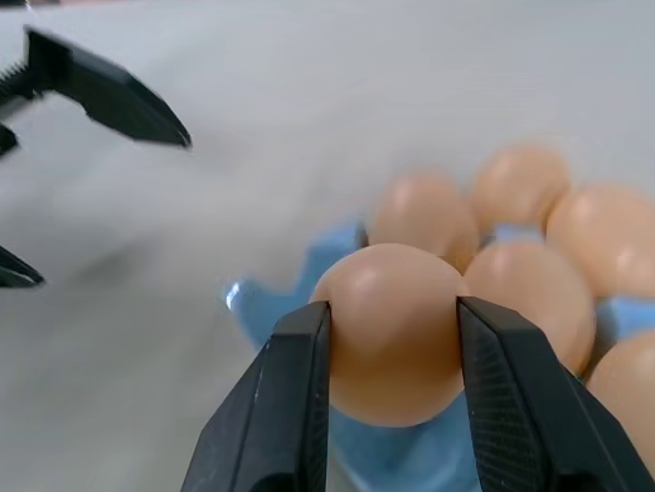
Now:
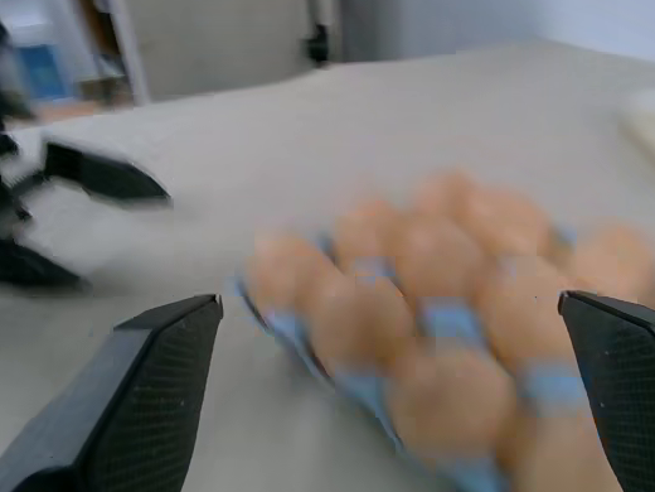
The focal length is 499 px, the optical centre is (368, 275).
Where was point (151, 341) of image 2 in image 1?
on the gripper
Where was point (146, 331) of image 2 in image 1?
on the gripper
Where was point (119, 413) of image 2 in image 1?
on the gripper
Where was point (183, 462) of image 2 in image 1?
on the gripper
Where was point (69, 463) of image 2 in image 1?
on the gripper
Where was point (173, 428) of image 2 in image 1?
on the gripper
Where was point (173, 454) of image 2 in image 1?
on the gripper
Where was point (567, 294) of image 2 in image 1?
on the gripper
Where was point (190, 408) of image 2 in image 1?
on the gripper
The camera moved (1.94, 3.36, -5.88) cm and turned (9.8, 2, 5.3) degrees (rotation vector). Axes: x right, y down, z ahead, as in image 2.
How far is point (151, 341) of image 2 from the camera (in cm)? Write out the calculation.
In image 1: it moves with the camera, so can't triangulate
Depth by eye ≈ 7.2 cm
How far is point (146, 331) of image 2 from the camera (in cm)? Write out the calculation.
In image 1: it moves with the camera, so can't triangulate
Depth by eye ≈ 7.5 cm
